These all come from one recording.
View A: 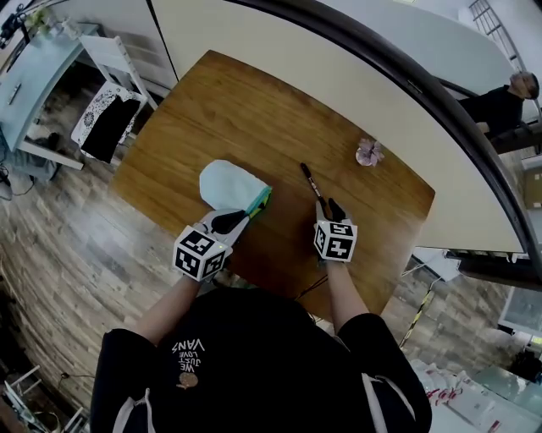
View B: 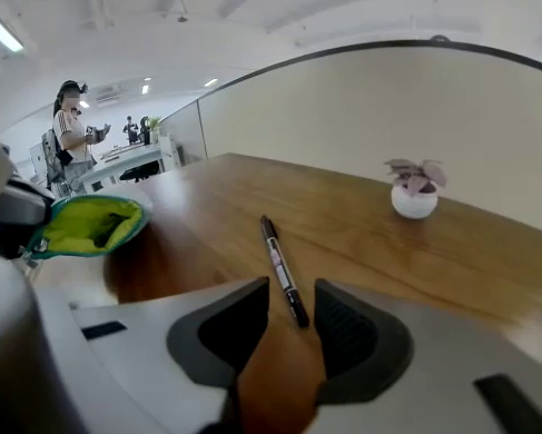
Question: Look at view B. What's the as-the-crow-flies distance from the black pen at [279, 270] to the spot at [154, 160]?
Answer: 135.8cm

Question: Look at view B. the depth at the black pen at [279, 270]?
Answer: 14.8cm

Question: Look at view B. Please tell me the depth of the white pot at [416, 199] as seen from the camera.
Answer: 15.6cm

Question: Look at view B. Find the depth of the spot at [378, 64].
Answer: 18.1cm

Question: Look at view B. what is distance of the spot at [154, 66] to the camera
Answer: 251.3cm

